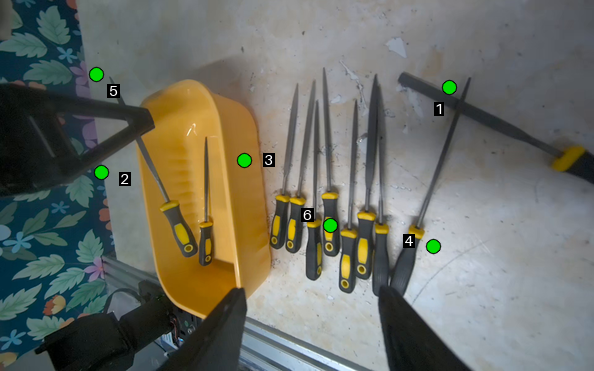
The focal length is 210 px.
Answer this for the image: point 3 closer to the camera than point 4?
No
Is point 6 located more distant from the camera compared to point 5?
No
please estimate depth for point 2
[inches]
21.2 inches
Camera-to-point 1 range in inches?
6.3 inches
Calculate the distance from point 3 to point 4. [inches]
7.6 inches
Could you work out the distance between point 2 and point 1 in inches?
29.1 inches
